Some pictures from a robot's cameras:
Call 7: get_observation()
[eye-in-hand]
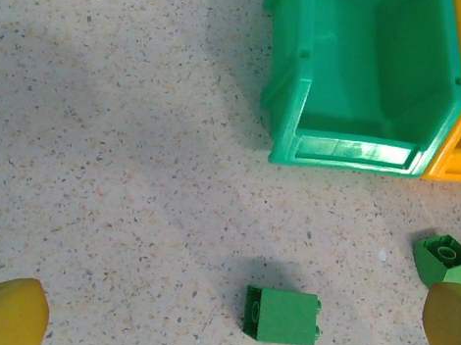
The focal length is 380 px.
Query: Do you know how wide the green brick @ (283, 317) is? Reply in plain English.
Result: About 3.1 cm.
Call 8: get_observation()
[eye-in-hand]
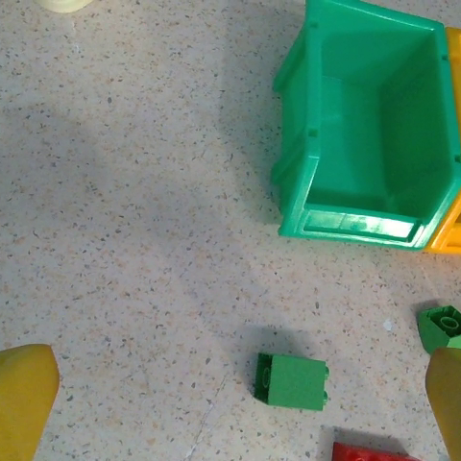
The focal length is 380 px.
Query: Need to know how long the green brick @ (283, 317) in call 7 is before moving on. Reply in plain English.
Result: 4.7 cm end to end.
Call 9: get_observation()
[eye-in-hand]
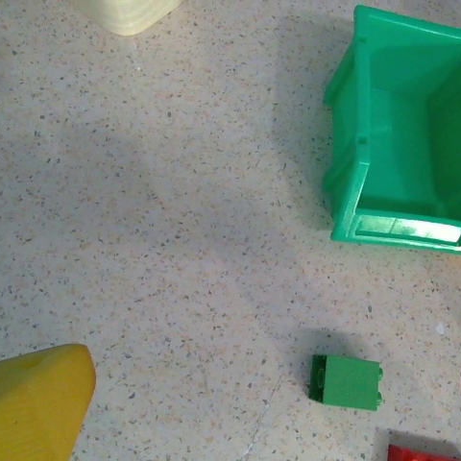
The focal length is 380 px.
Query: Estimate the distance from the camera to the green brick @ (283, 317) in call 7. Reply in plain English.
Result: I'd say 23.7 cm.
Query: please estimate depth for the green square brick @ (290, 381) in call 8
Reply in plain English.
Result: 24.2 cm from the camera.
